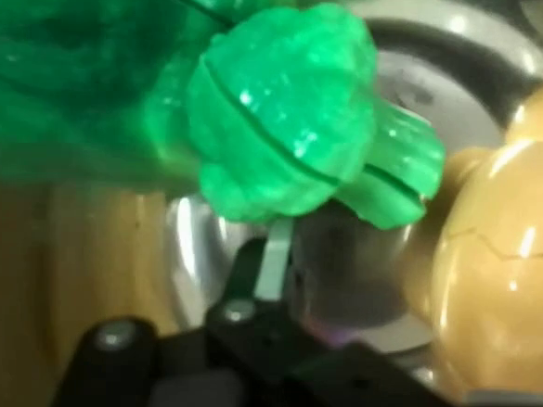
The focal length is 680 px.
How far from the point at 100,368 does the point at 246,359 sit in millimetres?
21

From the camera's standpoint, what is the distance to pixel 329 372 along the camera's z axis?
0.095 metres

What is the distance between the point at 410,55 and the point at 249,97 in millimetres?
63

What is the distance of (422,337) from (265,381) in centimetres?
9.5

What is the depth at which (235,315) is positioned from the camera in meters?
0.116

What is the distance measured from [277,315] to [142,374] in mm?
25

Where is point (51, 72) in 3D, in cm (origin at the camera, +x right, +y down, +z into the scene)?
(-4.7, -2.8, 15.2)

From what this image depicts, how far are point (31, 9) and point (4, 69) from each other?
13 mm

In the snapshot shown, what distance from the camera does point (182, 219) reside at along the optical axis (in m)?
0.186

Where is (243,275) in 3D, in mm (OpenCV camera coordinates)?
(-5, 14, 134)

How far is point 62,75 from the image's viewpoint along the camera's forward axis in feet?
0.504

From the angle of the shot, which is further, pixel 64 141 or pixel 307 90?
pixel 64 141

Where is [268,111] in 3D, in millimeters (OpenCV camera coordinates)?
(0, -18, 136)

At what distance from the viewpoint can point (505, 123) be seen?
180mm

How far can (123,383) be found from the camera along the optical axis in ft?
0.333

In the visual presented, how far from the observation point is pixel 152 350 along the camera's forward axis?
0.109 meters

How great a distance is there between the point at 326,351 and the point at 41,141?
0.294 feet

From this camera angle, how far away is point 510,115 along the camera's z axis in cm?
17.9

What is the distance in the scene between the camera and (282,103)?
135 millimetres
